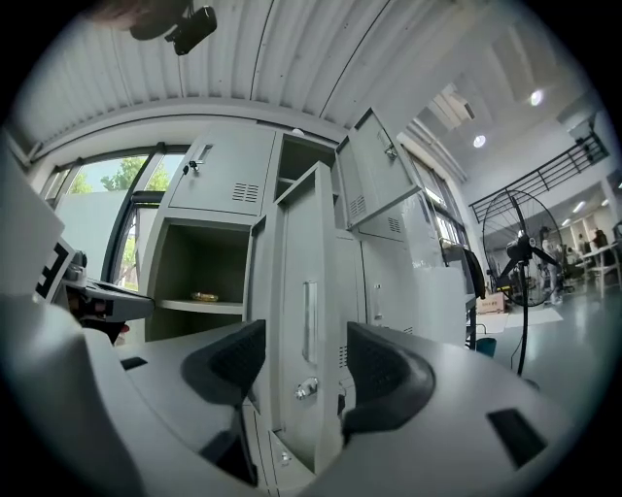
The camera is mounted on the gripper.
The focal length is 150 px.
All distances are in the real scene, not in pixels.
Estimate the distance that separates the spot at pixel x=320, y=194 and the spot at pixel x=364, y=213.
About 283 millimeters
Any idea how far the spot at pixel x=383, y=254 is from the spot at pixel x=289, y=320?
About 422 millimeters
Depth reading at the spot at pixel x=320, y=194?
About 170 millimeters
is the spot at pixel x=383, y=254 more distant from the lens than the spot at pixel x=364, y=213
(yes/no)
Yes
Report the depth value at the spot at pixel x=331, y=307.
About 140 millimeters
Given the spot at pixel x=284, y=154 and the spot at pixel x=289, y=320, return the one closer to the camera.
The spot at pixel x=289, y=320
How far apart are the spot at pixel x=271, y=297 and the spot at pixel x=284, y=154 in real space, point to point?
About 629 millimeters
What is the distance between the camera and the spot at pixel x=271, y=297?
About 216 millimeters
